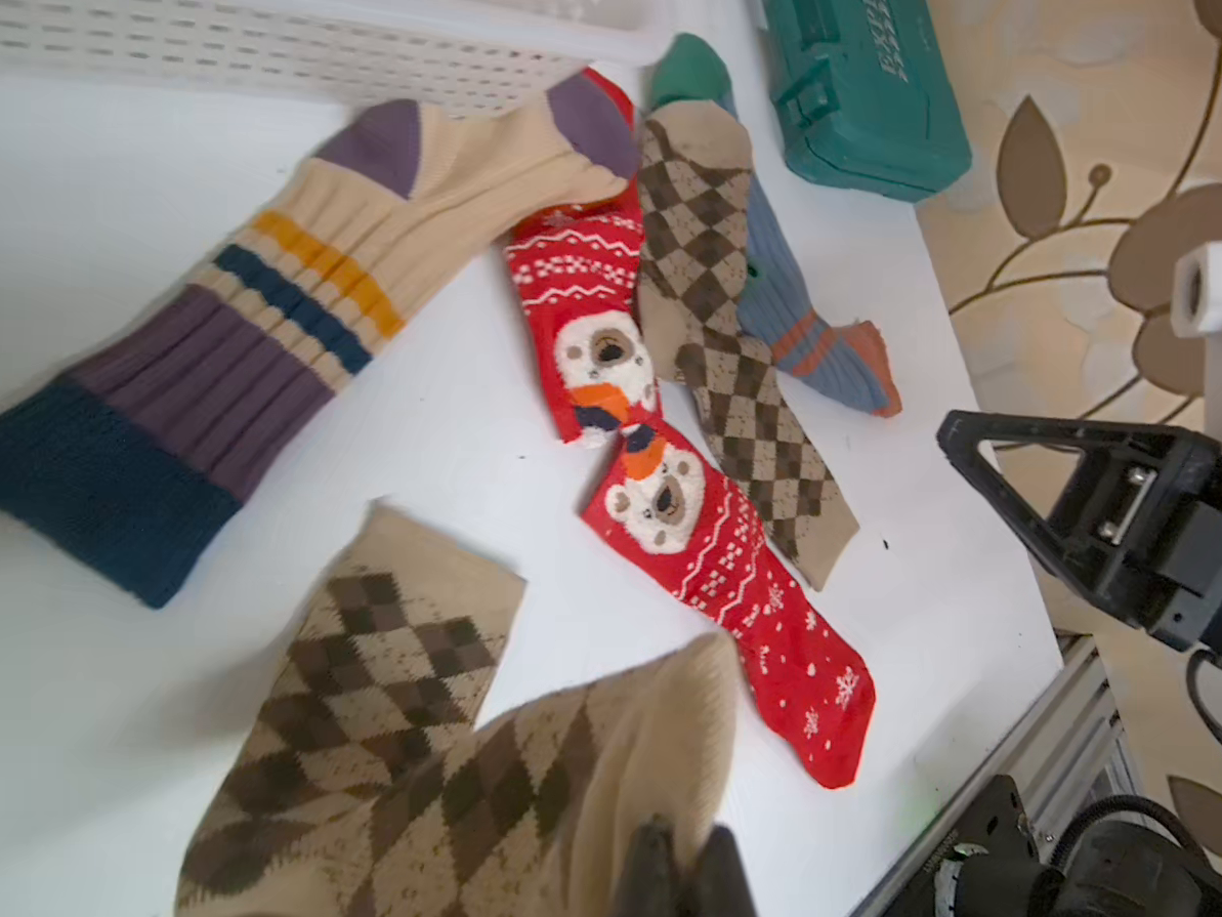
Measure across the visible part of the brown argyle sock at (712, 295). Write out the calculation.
Physical span ~ 27.1 cm
Edges: (660, 109), (787, 559)
Span in the image = sqrt((787 - 660)**2 + (559 - 109)**2) = 468 px
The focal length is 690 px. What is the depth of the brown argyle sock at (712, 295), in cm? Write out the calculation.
Distance = focal length * physical span / span in the image = 690 * 27.1 / 468 = 40.0 cm
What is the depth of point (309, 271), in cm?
28.5
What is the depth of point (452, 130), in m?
0.331
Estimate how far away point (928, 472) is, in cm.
54.5
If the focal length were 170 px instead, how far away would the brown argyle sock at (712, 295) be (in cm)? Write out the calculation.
Distance = focal length * physical span / span in the image = 170 * 27.1 / 468 = 9.8 cm
